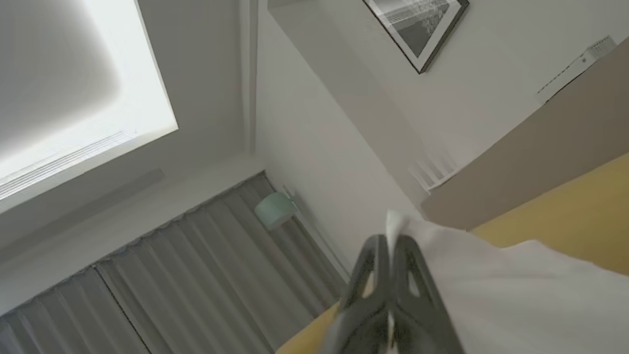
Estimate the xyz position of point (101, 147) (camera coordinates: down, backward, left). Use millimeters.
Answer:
(-186, -2914, 1411)

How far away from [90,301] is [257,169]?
67.50 inches

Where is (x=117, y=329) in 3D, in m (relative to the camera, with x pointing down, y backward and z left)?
(1.205, -3.217, 1.535)

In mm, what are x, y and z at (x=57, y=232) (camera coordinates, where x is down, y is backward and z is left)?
(443, -3319, 1964)

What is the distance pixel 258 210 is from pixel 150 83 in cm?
115.3

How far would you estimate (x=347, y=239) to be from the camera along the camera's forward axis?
2906mm

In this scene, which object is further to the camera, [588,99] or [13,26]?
[13,26]

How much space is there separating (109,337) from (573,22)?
3.61 metres

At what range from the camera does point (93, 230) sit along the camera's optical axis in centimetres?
345.4

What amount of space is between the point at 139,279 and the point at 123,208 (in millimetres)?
613

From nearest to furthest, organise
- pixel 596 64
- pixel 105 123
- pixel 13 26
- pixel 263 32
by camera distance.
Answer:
pixel 596 64
pixel 13 26
pixel 263 32
pixel 105 123

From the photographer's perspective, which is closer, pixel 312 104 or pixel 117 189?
pixel 312 104

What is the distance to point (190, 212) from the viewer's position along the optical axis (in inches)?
144.87

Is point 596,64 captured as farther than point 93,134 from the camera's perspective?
No

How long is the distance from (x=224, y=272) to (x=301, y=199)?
3.078ft

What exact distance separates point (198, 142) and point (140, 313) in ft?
4.75

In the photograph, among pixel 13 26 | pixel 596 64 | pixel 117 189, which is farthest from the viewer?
pixel 117 189

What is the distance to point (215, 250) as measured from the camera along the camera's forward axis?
356.2cm

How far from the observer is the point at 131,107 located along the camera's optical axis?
9.148ft

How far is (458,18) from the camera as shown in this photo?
1489 millimetres

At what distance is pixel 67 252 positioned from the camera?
3.36 meters

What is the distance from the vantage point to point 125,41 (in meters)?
2.35

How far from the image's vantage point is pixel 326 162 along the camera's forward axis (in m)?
2.51
